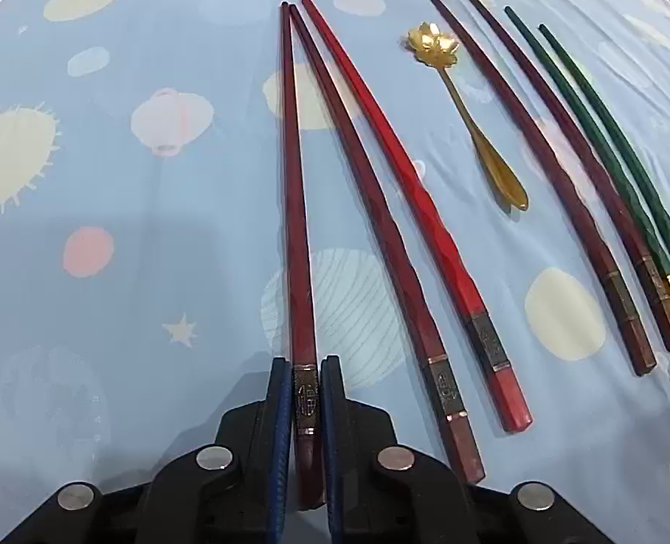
Query: Guess how far pixel (263, 427) is from the lens.
Options: 4 cm | 41 cm | 19 cm | 9 cm
Result: 9 cm
Query: From the viewpoint of this shot, is pixel (157, 208) under 6 cm away?
Options: Yes | No
Result: No
Query: Which object has the greater depth, pixel (469, 193) or pixel (318, 395)?
Options: pixel (469, 193) | pixel (318, 395)
Result: pixel (469, 193)
